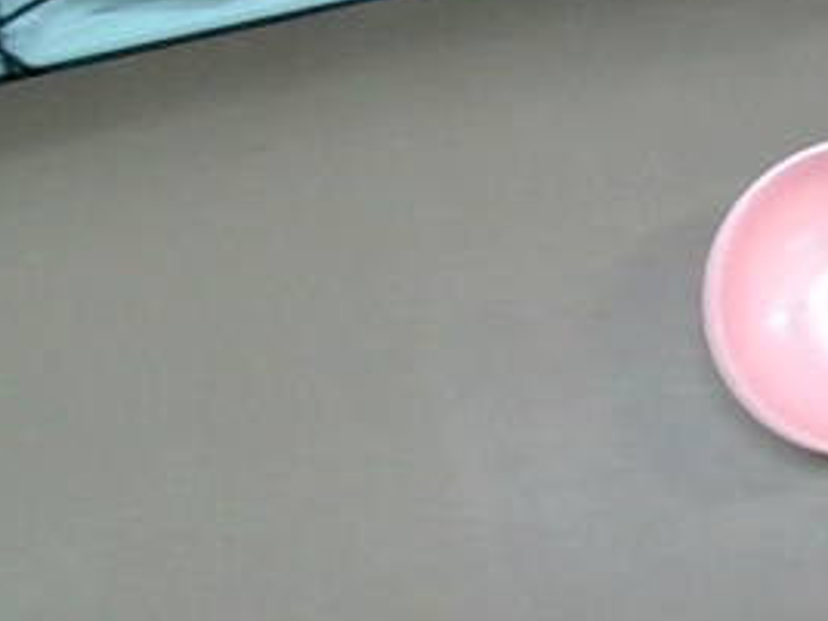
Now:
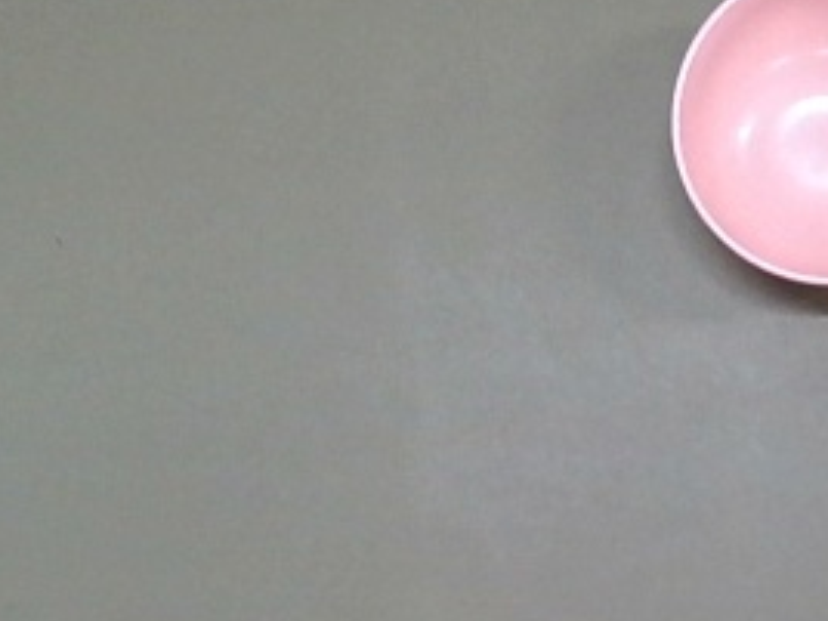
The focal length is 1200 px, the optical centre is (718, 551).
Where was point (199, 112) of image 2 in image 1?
[253, 374]
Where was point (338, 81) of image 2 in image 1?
[379, 323]
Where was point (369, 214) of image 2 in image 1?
[428, 445]
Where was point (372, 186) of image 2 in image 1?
[427, 418]
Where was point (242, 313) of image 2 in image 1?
[321, 558]
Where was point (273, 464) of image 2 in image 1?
out of view
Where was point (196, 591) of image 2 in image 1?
out of view
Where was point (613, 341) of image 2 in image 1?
[681, 529]
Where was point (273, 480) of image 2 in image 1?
out of view
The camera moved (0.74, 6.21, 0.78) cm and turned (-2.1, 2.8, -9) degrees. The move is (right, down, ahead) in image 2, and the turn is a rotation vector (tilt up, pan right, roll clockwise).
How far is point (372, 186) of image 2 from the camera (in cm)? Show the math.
In image 1: (427, 418)
Lens distortion: small
Corrected for the turn = (427, 418) rotated by (2.1, -2.8, 9) degrees = (391, 322)
Parallax in y = 322 − 186 = 136 px
Pixels from centre = 322 − 551 = -229 px
Depth = (focal length × move down − pixels from centre × move ahead) / parallax = (1200 × 6.21 − (-229) × 0.78) / 136 = (7452 − (-178.62)) / 136 = 7630.62 / 136 = 56.1 cm
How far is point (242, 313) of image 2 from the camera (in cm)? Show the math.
In image 1: (321, 558)
Lens distortion: small
Corrected for the turn = (321, 558) rotated by (2.1, -2.8, 9) degrees = (262, 446)
Parallax in y = 446 − 313 = 133 px
Pixels from centre = 446 − 551 = -105 px
Depth = (focal length × move down − pixels from centre × move ahead) / parallax = (1200 × 6.21 − (-105) × 0.78) / 133 = (7452 − (-81.9)) / 133 = 7533.9 / 133 = 56.6 cm
